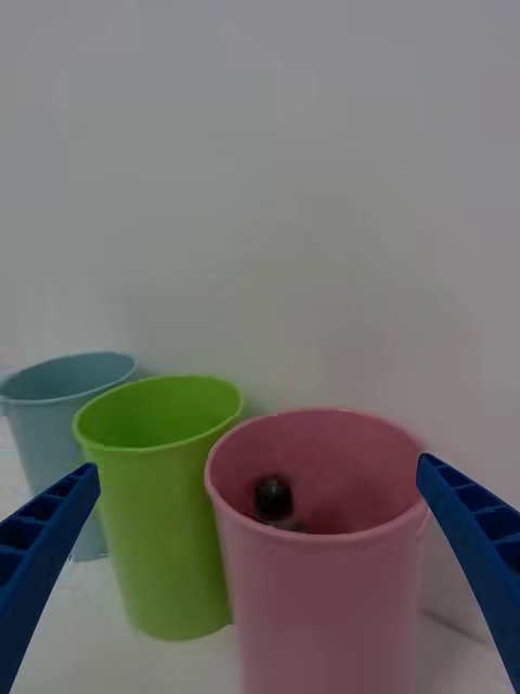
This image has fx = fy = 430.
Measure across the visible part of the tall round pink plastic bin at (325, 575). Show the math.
Physical size ~ 13.4 cm
Edge pixels: (221, 551), (418, 551)
Apparent size = 418 - 221 = 197 px
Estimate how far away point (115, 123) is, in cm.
49.5
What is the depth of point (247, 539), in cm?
25.8
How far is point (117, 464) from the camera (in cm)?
35.1
